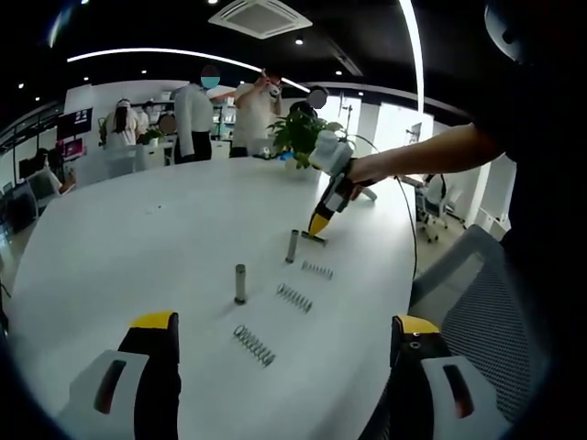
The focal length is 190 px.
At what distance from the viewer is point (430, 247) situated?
84.47 inches

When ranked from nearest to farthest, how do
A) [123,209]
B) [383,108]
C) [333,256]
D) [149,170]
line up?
[333,256] < [123,209] < [149,170] < [383,108]

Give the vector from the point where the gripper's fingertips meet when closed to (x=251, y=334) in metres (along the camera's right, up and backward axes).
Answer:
(-0.046, -0.061, -0.078)

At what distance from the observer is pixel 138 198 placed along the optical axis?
0.47 metres

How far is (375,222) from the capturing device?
54.9 centimetres

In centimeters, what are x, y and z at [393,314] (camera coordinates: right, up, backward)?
(15.5, -12.8, -23.6)

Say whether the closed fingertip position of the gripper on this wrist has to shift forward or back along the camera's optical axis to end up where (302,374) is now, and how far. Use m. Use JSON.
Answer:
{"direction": "forward", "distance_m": 0.040}

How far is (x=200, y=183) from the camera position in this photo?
66.3 cm

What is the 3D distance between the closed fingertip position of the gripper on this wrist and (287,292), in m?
0.15

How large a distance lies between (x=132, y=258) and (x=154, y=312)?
134 millimetres

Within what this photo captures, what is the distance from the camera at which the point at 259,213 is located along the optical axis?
48.8 cm

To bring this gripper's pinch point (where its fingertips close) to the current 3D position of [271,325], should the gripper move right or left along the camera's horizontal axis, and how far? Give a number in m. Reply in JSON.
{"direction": "left", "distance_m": 0.024}

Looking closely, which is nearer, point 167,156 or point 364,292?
point 364,292

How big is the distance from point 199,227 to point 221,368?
299mm

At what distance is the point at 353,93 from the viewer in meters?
4.28

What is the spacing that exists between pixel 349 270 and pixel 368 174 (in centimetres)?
17.8

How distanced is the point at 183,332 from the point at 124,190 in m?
0.68

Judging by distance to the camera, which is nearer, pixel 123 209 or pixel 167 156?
pixel 123 209

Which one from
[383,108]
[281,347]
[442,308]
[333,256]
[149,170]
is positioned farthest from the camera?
[383,108]

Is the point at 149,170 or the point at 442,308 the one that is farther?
the point at 149,170

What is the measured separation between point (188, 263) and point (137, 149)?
3.331 ft

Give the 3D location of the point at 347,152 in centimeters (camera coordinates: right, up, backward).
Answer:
(10.6, 13.8, -32.4)

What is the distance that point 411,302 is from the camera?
11.68 inches

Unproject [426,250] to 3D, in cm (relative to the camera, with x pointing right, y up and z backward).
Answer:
(180.4, -29.4, -206.2)

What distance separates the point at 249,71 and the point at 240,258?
5.67m

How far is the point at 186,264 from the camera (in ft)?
0.90

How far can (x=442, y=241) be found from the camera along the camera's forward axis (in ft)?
7.88
